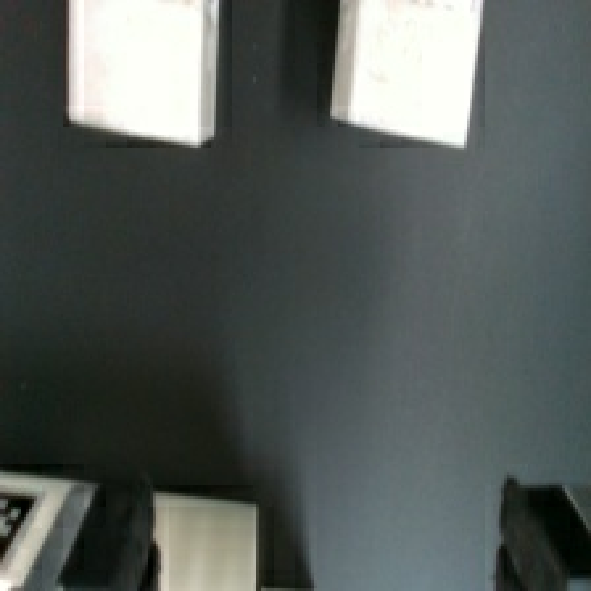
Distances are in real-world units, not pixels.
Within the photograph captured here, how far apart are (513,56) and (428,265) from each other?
4.5 cm

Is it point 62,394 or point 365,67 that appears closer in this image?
point 365,67

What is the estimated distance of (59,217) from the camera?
5.05 inches

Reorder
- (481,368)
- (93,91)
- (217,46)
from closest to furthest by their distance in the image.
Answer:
(93,91) → (217,46) → (481,368)

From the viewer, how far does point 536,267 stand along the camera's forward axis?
0.14m

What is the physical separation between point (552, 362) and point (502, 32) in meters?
0.07

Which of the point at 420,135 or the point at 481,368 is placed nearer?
the point at 420,135

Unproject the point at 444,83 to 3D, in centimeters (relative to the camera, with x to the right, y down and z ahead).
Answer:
(3.6, -2.9, 10.4)

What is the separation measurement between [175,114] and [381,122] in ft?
0.17

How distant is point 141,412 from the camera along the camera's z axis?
0.456 feet

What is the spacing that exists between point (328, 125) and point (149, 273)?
0.06 meters

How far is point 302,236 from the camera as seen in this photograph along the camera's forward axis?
0.447ft

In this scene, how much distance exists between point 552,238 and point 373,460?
75mm

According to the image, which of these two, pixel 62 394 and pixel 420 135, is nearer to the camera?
pixel 420 135

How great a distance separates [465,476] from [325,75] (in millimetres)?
95

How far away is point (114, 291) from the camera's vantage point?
0.13m

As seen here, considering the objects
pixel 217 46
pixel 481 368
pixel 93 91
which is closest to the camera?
pixel 93 91

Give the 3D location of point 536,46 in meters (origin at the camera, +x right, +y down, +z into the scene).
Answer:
(0.076, -0.044, 0.134)

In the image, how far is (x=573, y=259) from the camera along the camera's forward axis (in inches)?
5.71

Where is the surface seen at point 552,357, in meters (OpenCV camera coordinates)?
(0.090, 0.013, 0.149)

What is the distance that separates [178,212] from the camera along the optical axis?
0.13 m

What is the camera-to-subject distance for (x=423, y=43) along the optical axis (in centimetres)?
10.2

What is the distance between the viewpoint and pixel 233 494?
146mm
